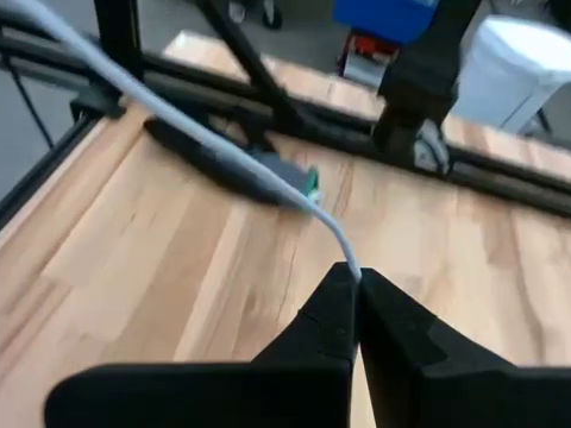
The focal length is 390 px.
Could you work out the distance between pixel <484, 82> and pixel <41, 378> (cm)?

Around 161.0 cm.

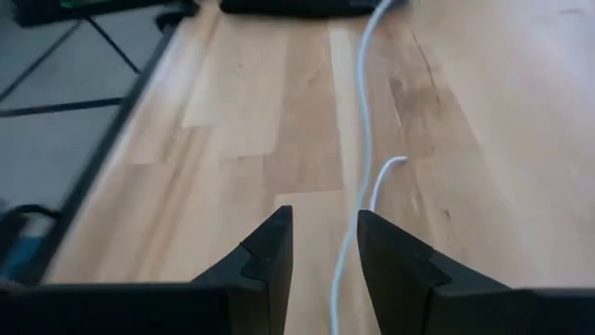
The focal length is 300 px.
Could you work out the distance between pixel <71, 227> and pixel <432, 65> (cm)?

Around 29.7 cm.

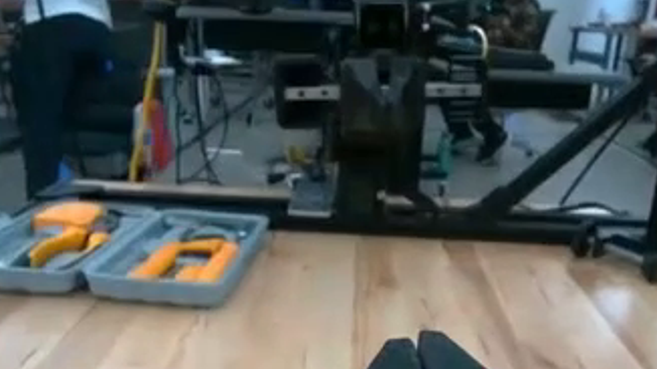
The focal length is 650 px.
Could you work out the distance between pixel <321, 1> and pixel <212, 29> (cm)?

Around 19.2 cm.

